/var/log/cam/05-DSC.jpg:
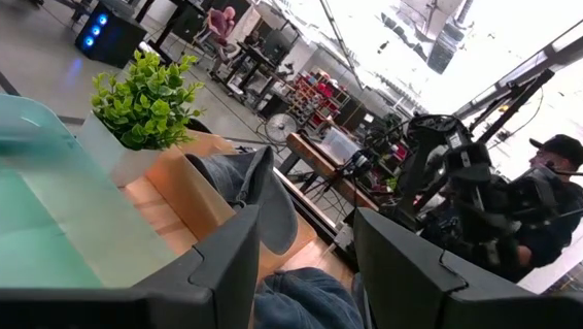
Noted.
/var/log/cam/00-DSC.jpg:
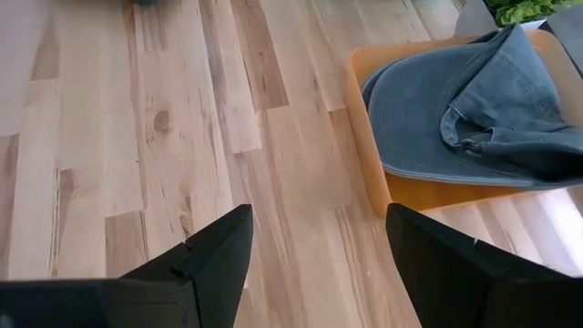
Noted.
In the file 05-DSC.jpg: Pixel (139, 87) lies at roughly 0.36 metres from the camera.
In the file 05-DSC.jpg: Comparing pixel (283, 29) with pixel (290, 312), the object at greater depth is pixel (283, 29).
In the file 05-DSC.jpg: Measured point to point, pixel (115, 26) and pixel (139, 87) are 3.60 metres apart.
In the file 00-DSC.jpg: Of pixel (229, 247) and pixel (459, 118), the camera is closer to pixel (229, 247).
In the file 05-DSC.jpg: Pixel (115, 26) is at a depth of 3.30 metres.
